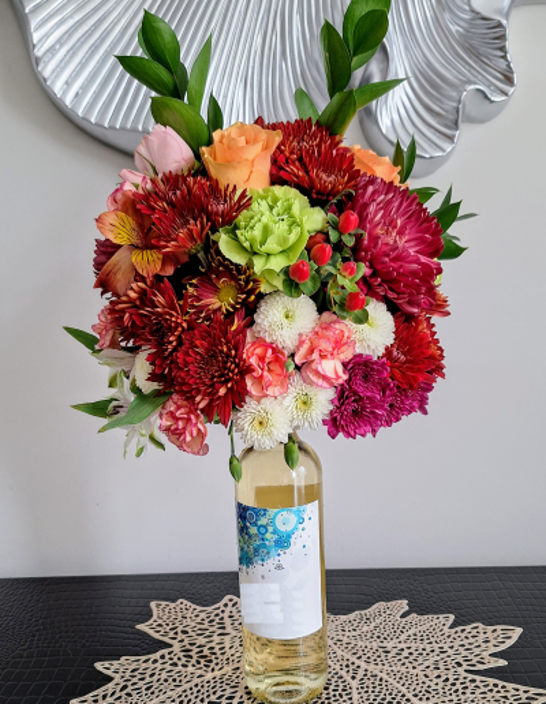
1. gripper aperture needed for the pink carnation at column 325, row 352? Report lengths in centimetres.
5.5 centimetres.
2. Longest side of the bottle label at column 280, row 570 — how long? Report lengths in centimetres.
11.0 centimetres.
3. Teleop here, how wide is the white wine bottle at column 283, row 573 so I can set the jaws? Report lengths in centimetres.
7.2 centimetres.
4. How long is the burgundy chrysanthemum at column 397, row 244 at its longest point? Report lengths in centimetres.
10.9 centimetres.
